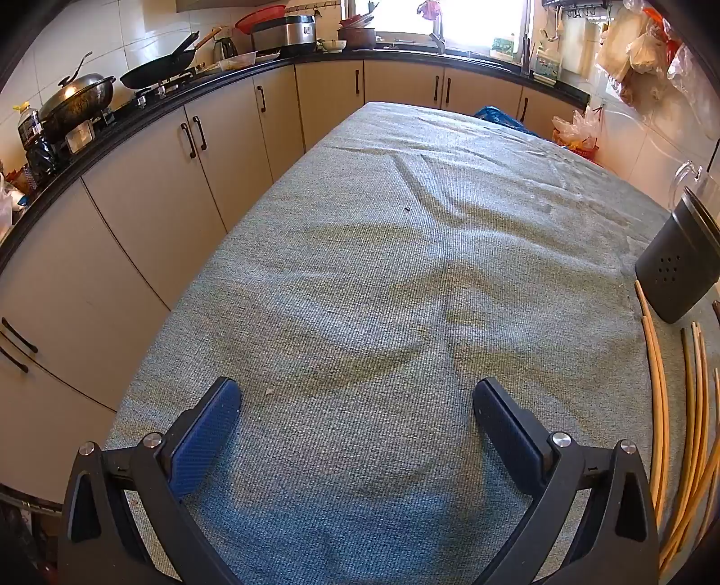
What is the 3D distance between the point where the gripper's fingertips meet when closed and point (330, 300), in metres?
0.038

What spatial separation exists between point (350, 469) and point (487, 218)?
183 mm

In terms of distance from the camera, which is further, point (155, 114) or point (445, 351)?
point (155, 114)

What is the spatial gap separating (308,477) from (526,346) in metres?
0.118

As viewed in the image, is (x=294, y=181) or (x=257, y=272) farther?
(x=294, y=181)

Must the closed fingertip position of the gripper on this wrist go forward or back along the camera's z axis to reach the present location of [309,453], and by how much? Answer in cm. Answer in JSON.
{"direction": "back", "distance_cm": 3.5}

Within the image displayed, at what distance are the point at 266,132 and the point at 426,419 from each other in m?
1.268

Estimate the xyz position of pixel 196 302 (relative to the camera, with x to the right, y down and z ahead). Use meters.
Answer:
(-0.090, 0.001, 0.136)

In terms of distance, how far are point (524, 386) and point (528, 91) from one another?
4.470ft

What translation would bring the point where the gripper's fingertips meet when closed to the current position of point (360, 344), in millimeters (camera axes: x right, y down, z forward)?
(2, -15, -6)

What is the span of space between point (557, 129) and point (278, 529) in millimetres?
1331

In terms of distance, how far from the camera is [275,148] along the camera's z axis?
3.659 ft

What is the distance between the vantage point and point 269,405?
106mm

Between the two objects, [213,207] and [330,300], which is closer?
[330,300]

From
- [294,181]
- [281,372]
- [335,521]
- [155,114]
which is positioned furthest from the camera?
[155,114]

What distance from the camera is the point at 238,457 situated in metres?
0.091

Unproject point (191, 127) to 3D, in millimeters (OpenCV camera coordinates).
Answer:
(-513, -533, 616)

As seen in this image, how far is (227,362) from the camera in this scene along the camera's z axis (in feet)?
0.383

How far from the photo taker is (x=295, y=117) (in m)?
1.185

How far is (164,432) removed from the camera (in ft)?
0.305

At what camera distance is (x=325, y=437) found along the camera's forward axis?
0.099 m

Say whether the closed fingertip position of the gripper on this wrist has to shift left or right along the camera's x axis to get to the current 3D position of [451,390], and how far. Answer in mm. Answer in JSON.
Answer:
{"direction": "right", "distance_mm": 41}

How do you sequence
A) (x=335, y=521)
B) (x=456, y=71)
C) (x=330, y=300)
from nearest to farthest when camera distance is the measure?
(x=335, y=521) → (x=330, y=300) → (x=456, y=71)

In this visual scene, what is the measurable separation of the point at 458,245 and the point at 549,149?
333 mm

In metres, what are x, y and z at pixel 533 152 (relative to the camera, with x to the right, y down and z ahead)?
(0.243, -0.204, 0.285)

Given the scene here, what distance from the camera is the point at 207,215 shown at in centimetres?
83.8

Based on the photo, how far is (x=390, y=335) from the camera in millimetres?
127
